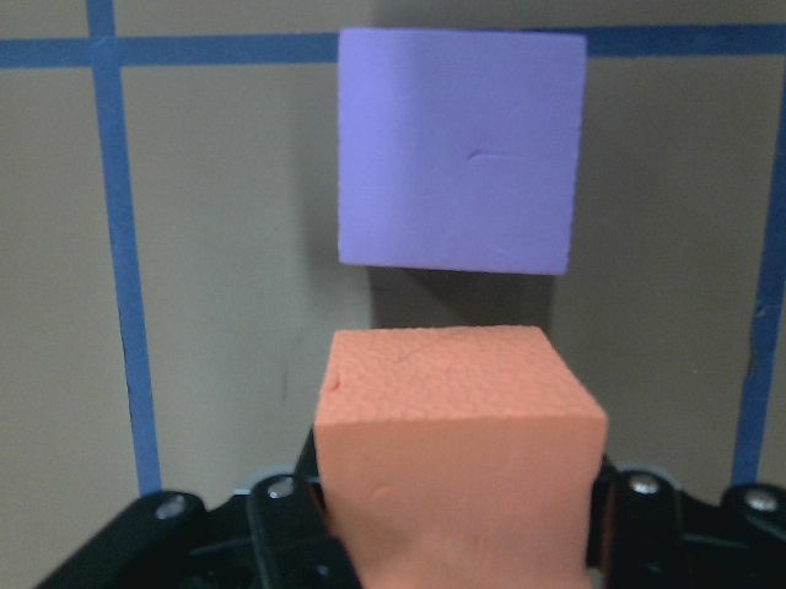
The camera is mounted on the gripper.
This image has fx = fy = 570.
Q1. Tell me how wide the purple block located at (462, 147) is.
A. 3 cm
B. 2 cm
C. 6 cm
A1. C.

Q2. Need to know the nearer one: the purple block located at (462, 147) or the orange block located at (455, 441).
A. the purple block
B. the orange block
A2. B.

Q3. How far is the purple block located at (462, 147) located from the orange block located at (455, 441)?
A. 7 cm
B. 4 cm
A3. A.

